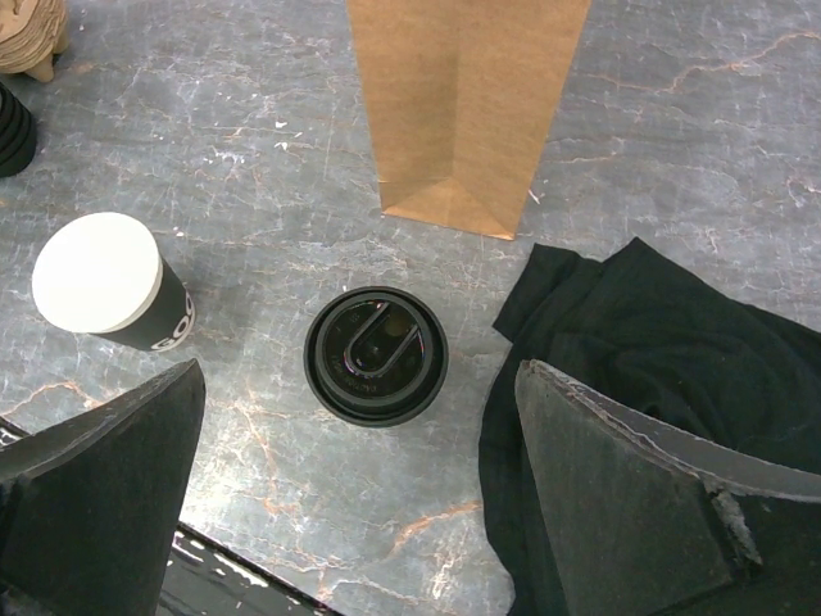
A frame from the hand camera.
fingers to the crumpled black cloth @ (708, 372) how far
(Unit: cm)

31.3cm.

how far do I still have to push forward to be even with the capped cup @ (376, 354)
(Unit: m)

0.107m.

